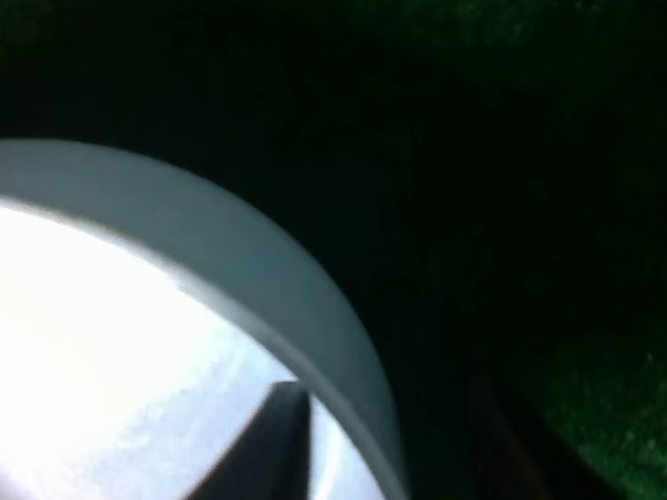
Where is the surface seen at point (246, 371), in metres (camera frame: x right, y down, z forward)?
(-0.015, 0.021, 0.142)

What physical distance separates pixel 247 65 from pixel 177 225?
0.04 m

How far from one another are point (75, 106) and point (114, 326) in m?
0.04

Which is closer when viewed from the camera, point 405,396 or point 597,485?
point 597,485

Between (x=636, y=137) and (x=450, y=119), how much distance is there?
0.099ft

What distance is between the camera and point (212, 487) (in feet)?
0.30

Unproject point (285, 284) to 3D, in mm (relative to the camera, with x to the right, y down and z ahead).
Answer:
(-6, 4, 100)

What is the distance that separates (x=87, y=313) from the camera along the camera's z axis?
14.2 centimetres

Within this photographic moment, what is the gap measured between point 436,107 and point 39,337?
7.8 centimetres

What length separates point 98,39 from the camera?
0.13 meters

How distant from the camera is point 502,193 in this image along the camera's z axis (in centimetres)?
13.3

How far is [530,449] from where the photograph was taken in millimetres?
97

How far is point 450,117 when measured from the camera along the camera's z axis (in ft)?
0.42

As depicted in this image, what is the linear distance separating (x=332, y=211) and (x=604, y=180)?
0.04m

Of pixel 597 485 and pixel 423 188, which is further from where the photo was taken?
pixel 423 188

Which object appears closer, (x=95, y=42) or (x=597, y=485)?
(x=597, y=485)

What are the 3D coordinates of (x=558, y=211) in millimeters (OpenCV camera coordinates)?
(37, -6, 134)

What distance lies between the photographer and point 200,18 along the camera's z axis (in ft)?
0.42

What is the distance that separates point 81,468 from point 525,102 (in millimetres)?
101

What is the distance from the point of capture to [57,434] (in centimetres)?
14.9

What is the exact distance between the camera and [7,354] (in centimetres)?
14.5
